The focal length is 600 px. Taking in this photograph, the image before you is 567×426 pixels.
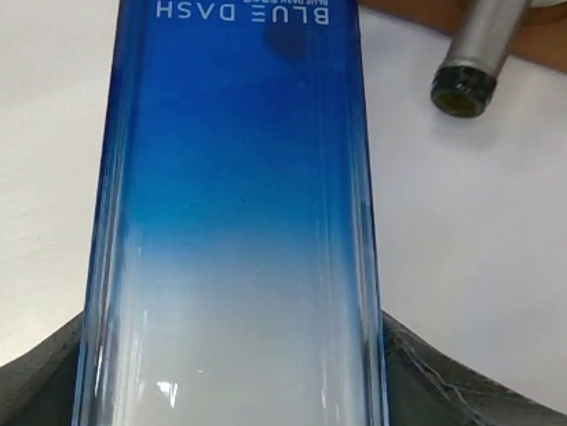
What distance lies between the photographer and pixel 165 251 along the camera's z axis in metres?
0.12

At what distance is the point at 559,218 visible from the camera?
0.30 meters

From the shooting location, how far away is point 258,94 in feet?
0.44

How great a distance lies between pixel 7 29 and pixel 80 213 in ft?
0.44

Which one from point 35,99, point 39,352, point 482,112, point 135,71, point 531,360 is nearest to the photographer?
point 39,352

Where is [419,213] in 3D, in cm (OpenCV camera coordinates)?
(6.6, 0.0, 30.0)

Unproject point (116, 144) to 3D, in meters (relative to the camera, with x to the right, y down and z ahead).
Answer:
(-0.036, -0.015, 0.127)

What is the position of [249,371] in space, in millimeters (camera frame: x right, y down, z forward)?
(-6, 30, 109)

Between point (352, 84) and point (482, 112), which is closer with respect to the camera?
point (352, 84)

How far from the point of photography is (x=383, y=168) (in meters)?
0.31

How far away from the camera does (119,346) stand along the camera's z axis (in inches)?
4.27

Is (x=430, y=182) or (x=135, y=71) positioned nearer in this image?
(x=135, y=71)

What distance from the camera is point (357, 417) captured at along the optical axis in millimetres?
108

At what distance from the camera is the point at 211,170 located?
0.12 meters

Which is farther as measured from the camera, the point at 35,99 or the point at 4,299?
the point at 35,99

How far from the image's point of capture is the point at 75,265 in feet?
0.95

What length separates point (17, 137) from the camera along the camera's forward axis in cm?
32.1

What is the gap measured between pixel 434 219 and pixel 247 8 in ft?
0.60

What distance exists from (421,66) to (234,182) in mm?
238

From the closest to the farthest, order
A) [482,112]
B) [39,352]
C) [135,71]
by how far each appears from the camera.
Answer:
1. [39,352]
2. [135,71]
3. [482,112]

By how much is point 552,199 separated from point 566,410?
10.1cm

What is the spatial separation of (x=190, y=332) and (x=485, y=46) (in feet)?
0.75
